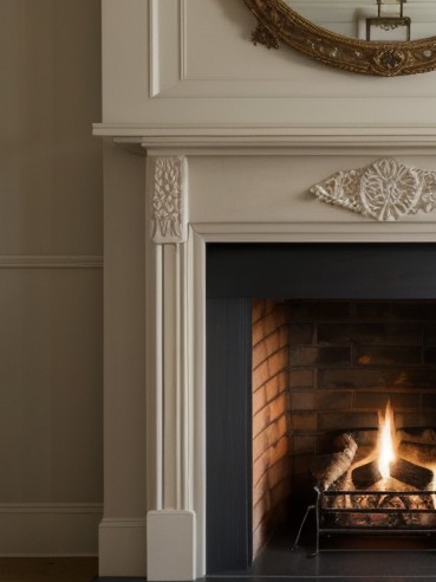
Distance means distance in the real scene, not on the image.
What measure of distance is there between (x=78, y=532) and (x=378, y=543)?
108 cm

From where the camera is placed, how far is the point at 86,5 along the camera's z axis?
392 centimetres

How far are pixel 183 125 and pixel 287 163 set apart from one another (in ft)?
1.20

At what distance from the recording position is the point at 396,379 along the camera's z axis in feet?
13.7

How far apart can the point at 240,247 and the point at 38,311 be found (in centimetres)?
79

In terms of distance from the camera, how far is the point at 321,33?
354cm

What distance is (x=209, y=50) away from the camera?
142 inches

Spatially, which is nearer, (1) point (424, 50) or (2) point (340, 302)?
(1) point (424, 50)

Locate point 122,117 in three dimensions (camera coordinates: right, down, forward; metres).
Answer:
(-0.31, -0.55, 3.59)

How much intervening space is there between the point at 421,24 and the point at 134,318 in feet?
4.36

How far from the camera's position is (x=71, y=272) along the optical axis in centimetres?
394

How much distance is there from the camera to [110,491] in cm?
371

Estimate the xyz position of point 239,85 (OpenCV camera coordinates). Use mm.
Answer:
(69, -658, 3599)

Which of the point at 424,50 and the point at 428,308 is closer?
the point at 424,50

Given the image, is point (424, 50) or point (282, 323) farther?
point (282, 323)

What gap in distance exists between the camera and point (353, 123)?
11.7 feet

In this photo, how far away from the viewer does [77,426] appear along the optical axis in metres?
3.96

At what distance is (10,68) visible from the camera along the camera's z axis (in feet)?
12.9

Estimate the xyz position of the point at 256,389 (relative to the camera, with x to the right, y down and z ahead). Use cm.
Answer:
(14, 35, 388)

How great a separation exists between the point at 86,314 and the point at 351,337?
3.29 feet

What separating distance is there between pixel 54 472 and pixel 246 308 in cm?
93
